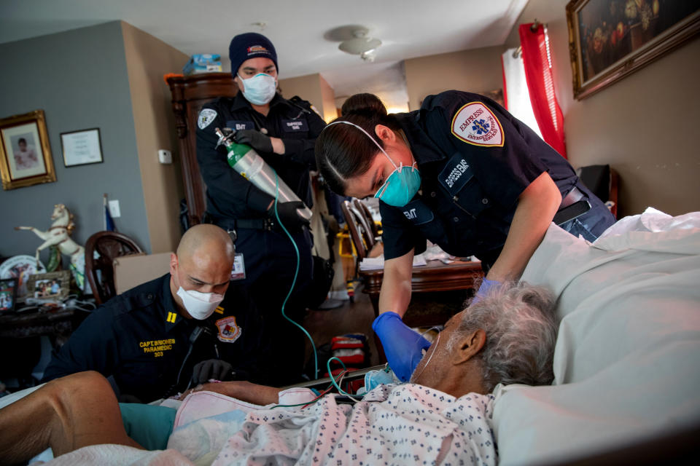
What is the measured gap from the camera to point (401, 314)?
1.34m

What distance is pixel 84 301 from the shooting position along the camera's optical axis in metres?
2.64

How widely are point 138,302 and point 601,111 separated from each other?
311cm

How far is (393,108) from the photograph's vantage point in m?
8.23

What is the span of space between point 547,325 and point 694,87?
1.80 meters

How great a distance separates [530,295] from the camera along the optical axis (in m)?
0.90

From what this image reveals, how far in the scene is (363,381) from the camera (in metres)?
1.39

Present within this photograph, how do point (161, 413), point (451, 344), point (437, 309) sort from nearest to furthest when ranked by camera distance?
point (451, 344) < point (161, 413) < point (437, 309)

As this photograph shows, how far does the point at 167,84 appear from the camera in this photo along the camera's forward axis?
3580mm

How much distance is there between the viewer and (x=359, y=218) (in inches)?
111

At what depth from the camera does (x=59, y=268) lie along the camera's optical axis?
3102 mm

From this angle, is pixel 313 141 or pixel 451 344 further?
pixel 313 141

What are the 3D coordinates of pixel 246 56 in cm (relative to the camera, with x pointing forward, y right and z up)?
(202, -51, 88)

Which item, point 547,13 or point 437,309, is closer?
point 437,309

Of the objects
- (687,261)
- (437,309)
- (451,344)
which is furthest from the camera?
(437,309)

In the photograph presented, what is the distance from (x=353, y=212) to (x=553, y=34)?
250 cm

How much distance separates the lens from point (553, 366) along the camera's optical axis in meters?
0.74

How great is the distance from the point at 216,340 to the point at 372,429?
105 cm

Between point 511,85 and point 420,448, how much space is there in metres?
4.78

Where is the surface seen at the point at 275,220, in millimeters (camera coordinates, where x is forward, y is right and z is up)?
(2057, -379, 61)

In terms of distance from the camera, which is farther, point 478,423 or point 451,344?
point 451,344

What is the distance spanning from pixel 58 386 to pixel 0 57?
3.60m

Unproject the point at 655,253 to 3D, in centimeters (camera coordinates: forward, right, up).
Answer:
(76, 57, -4)
